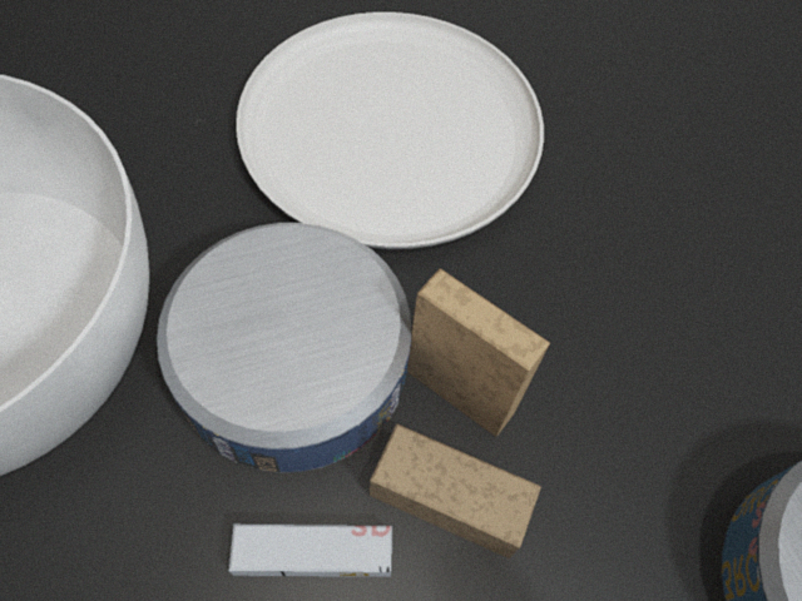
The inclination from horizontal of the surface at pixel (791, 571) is 0°.
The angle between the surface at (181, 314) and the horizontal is 0°.
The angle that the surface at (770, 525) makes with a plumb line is 45°.
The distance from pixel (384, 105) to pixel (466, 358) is 6.0 in.
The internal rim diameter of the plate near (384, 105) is 5.1 in.
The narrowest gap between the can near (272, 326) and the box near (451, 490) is 0.2 in.
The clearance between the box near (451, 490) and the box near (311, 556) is 0.3 in.
